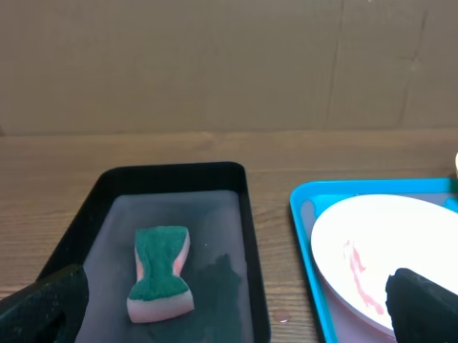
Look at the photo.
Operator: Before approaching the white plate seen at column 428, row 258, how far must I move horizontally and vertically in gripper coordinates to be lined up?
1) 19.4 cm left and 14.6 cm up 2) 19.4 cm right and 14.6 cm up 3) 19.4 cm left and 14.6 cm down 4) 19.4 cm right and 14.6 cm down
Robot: 4) 19.4 cm right and 14.6 cm down
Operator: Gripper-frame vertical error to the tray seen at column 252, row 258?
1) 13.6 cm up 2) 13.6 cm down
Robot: 2) 13.6 cm down
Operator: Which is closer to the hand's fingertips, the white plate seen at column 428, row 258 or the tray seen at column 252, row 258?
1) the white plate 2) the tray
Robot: 2) the tray
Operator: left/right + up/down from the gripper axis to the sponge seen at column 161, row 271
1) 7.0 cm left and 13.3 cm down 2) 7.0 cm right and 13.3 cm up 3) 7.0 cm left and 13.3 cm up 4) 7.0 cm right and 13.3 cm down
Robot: 1) 7.0 cm left and 13.3 cm down
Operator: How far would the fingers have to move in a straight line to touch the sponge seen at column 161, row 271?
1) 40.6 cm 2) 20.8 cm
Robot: 2) 20.8 cm
